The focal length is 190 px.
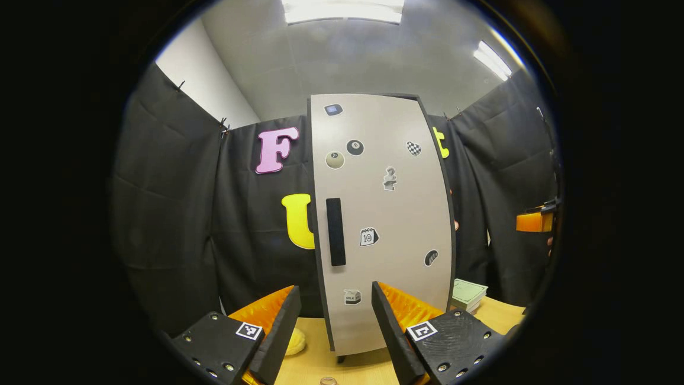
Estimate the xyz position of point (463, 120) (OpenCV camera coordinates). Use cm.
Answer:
(104.1, -69.4, 124.9)

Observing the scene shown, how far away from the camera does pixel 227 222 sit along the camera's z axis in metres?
0.941

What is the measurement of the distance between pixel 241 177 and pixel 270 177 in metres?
0.210

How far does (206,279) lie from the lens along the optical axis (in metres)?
0.771

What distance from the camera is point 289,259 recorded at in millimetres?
882

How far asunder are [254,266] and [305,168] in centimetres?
67.9

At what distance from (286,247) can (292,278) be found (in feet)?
0.631

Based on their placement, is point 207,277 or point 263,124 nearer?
point 207,277

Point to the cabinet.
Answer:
(381, 221)

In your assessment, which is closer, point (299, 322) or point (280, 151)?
point (299, 322)

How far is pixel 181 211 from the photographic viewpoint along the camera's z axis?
0.759m

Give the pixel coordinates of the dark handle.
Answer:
[336, 232]

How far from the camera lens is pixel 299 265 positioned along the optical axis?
0.879m

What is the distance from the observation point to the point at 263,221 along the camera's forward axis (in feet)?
3.078

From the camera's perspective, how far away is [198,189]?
916 millimetres

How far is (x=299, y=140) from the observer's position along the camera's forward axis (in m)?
1.083

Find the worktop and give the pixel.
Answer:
(367, 377)

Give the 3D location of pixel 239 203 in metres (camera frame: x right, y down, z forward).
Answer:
(-0.596, 0.071, 0.979)

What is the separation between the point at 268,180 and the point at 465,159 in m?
1.332

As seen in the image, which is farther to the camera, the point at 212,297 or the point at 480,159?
the point at 480,159
